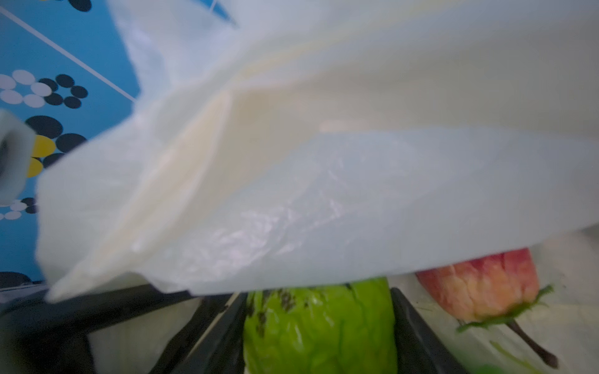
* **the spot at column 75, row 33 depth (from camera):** 22.8 centimetres.
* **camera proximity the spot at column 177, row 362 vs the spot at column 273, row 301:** The spot at column 273, row 301.
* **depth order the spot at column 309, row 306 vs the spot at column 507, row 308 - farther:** The spot at column 507, row 308.
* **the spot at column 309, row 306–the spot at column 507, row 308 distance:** 9.8 centimetres.
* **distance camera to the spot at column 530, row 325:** 11.3 centimetres.
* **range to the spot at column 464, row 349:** 11.9 centimetres.
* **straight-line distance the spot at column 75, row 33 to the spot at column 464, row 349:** 43.4 centimetres.
